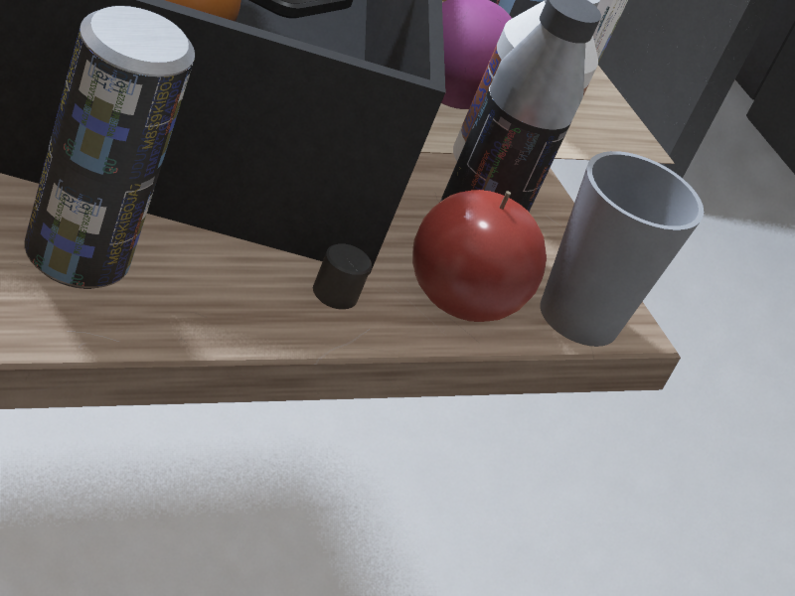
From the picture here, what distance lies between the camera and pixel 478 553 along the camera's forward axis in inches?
77.24

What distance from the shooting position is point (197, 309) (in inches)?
33.92

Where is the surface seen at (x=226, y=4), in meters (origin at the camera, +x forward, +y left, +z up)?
(0.988, 0.098, 0.168)

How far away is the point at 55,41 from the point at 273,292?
0.550ft

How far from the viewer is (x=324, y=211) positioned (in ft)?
2.974

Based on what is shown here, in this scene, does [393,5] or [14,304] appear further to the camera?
[393,5]

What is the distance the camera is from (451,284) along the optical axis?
0.894 m

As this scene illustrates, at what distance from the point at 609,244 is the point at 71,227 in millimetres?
279

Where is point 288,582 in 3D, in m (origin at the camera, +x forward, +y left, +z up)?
(1.831, 0.115, -0.302)

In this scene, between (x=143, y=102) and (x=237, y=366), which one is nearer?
(x=143, y=102)

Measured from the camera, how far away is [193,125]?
87.5 centimetres

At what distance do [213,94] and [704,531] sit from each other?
1.402m

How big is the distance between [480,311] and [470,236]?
4.1cm

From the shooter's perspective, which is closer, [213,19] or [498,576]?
[213,19]

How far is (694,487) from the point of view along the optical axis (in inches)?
86.12

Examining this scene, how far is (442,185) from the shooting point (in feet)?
3.370

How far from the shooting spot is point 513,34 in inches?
39.46

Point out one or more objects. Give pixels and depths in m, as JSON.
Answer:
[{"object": "bottle", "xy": [529, 106], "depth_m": 0.920}, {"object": "cylinder", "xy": [342, 276], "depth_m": 0.886}]
